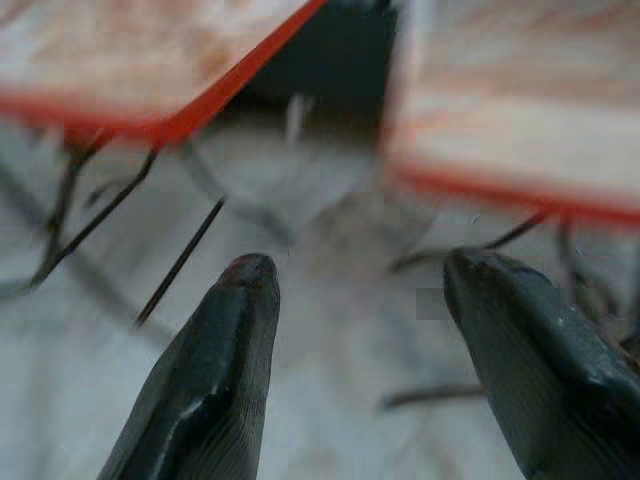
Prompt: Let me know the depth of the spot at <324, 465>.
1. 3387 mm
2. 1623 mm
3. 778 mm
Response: 3

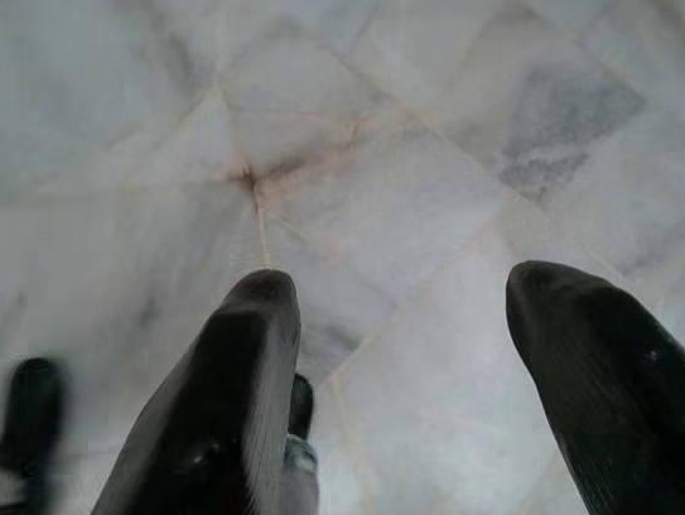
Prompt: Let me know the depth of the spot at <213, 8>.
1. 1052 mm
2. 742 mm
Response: 2

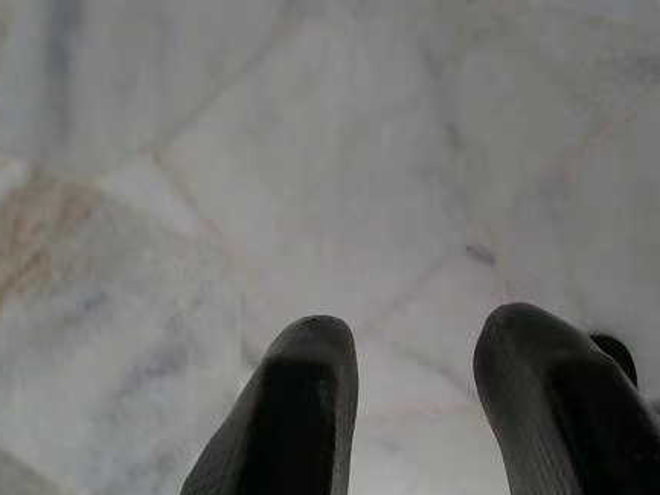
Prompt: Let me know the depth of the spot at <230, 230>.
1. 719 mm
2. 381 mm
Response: 1

